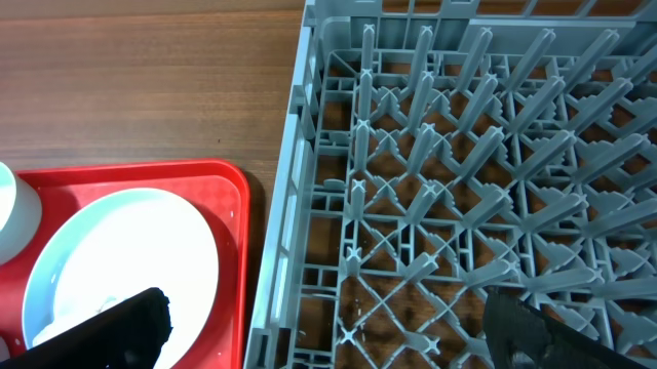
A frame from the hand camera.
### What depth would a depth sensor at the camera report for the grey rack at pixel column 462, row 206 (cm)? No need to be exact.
about 32 centimeters

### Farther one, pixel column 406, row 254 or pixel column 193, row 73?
pixel column 193, row 73

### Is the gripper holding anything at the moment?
No, its two dark fingers are apart with nothing held between them.

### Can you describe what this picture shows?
A grey plastic rack with rows of upright pegs sits on a brown wooden surface beside a red tray holding a pale round plate and other white items, with two dark gripper fingers at the bottom edge.

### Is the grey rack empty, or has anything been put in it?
The part of the rack in view is empty.

